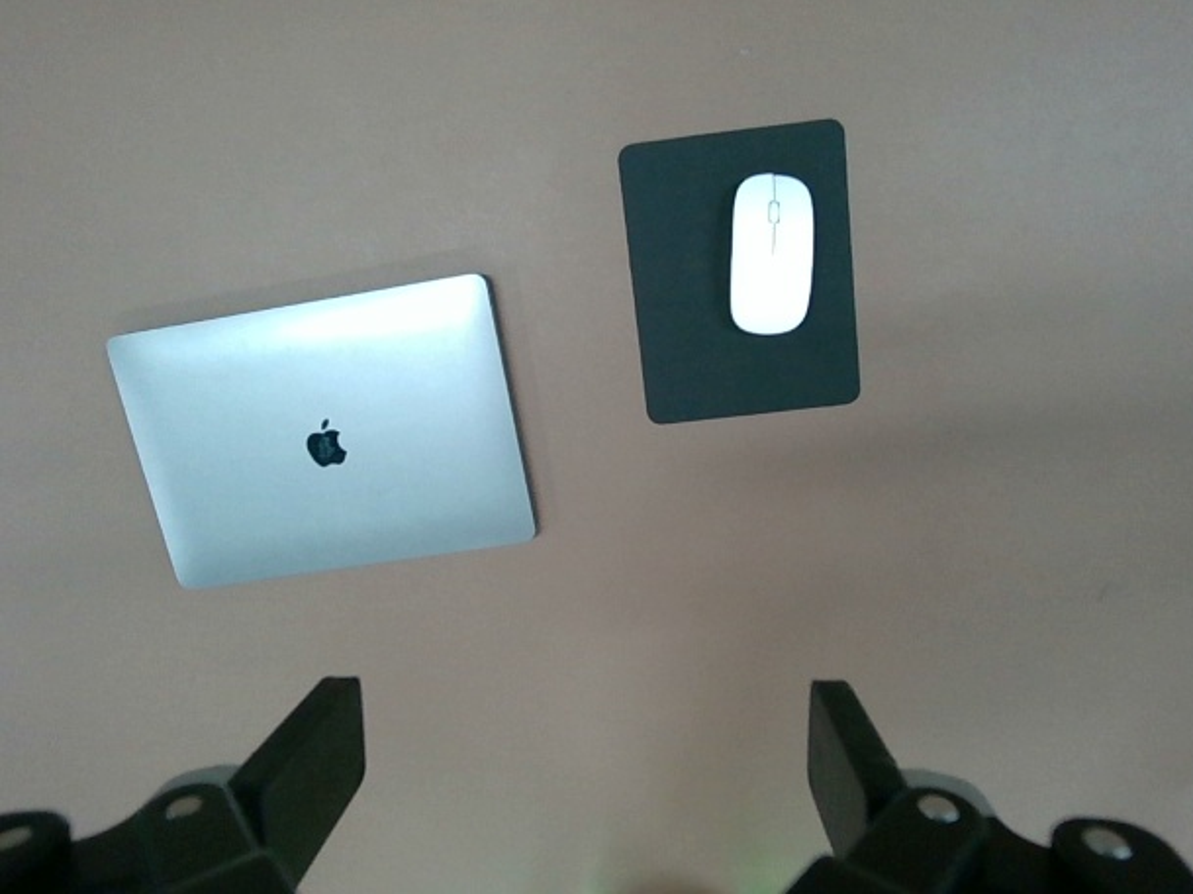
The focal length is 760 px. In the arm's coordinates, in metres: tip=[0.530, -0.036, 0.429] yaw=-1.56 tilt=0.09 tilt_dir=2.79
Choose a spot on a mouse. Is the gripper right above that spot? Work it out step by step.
Mouse: at (772, 253)
Spot straight below the gripper: (637, 415)
Error right in the picture ≈ 0.099 m
Error up in the picture ≈ 0.119 m
Picture right, in the arm's axes = (cos(yaw), sin(yaw)) = (cos(-1.56), sin(-1.56)) = (0.011, -1.000)
Picture up, in the arm's axes = (-sin(yaw), cos(yaw)) = (1.000, 0.011)
Move = error right · picture right + error up · picture up = 0.099 · (0.011, -1.000) + 0.119 · (1.000, 0.011) = (0.120, -0.098) m
Goal = tip + move = (0.530, -0.036) + (0.120, -0.098) = (0.650, -0.134) m
Distance to move = √(0.120² + (-0.098)²) = 0.155 m
Lined up (within 0.02 m)? 0.155 ≥ 0.02, so no
